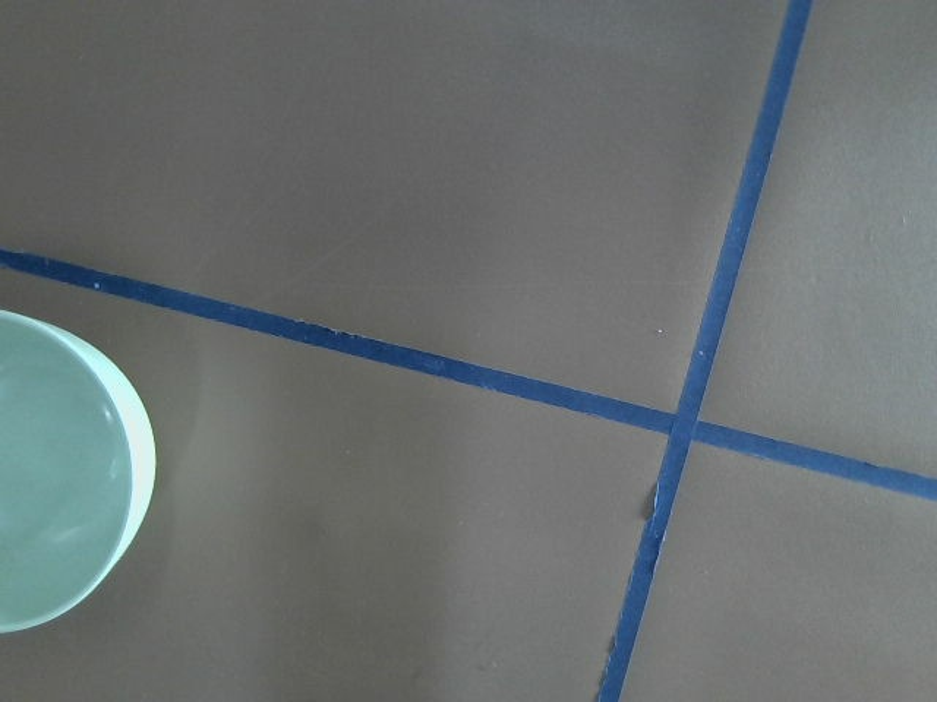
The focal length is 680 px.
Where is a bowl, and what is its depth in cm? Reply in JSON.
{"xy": [76, 435], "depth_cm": 32.3}
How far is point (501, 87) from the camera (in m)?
0.311
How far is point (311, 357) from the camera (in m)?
0.323
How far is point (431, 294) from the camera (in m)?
0.318
